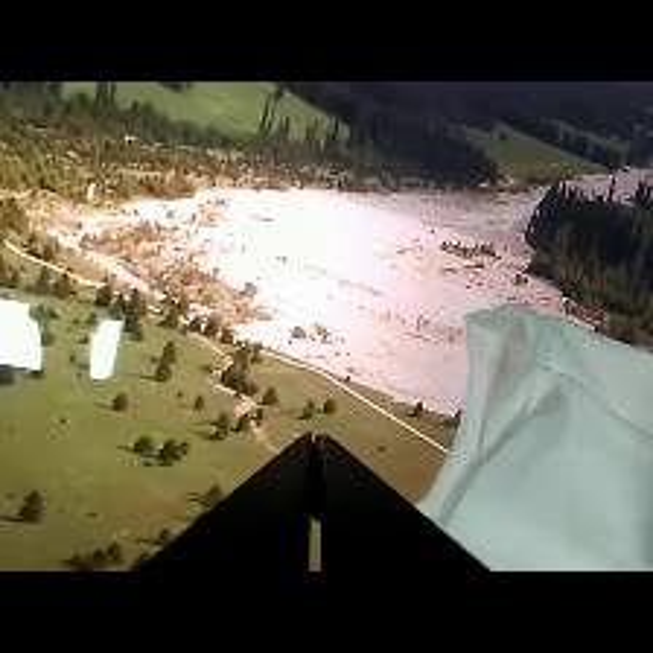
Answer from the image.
Where along the depth axis is the spot at (412, 287), counting from the camera, in mm?
about 450mm
The spot at (412, 287) to the spot at (406, 170), how far, in mm?
about 75mm
Depth estimate for the spot at (392, 190), please. (Unit: mm)
about 441mm
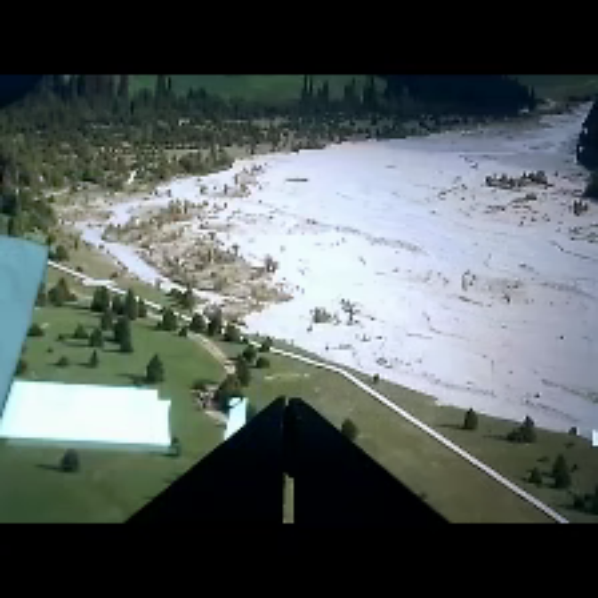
Where along the depth axis is the spot at (206, 148), counting from the camera, in mm?
about 460mm
The spot at (425, 100) to the spot at (425, 415), how far, in mm?
about 234mm
Depth estimate for the spot at (425, 415), please. (Unit: mm)
about 459mm
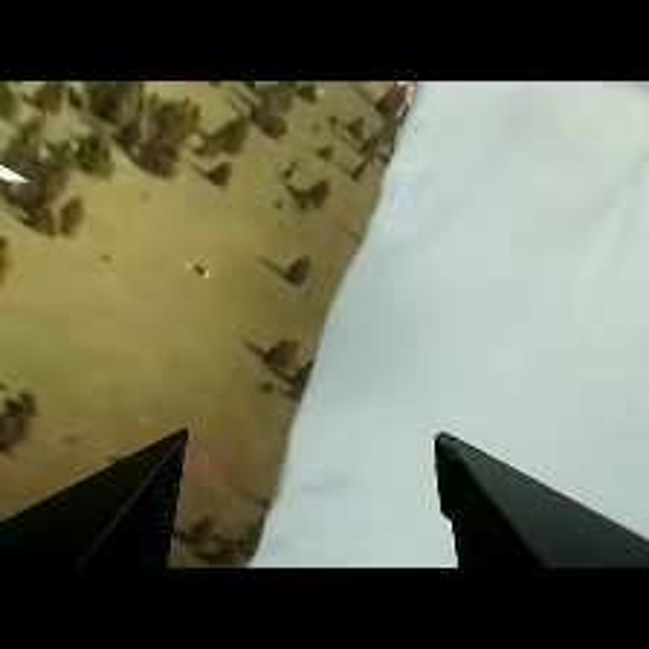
Where along the depth axis is the spot at (554, 404), counting from the camera, in mm?
about 385mm
The spot at (259, 462) to the spot at (453, 407), how far, in mm?
about 108mm
Depth estimate for the spot at (239, 372), please. (Unit: mm)
about 284mm
